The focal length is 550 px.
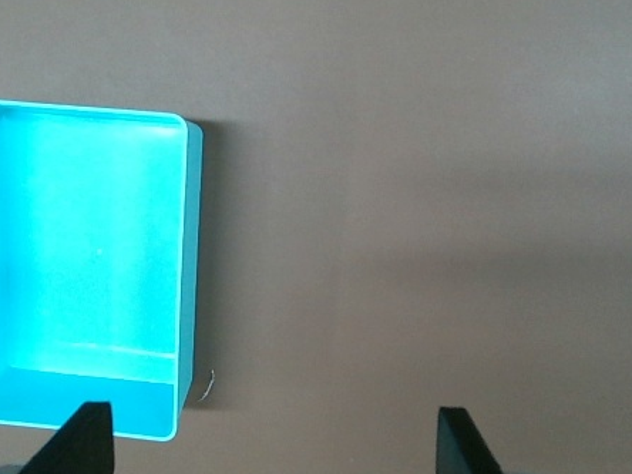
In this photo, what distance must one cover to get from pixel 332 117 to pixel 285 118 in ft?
0.163

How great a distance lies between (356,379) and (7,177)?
45.3 cm

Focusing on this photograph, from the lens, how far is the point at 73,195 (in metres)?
0.606

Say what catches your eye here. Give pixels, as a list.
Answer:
- bin [191, 265]

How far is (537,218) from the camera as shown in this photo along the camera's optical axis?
23.54 inches

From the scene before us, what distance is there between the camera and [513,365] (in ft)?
2.071

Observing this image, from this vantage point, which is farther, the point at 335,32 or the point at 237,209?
the point at 237,209

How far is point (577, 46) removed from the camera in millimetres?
562

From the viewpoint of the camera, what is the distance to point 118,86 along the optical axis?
58.1 cm

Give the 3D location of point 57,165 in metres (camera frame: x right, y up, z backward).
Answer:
(-0.284, 0.078, -0.600)

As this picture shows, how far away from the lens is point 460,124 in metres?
0.580

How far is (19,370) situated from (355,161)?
459mm

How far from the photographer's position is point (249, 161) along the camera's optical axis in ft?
1.948

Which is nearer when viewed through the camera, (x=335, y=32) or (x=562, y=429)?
(x=335, y=32)

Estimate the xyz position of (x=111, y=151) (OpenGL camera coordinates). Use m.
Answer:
(-0.222, 0.093, -0.595)

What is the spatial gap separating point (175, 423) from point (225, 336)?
11.8 centimetres

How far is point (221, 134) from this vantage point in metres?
0.589

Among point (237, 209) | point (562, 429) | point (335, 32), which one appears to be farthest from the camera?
point (562, 429)
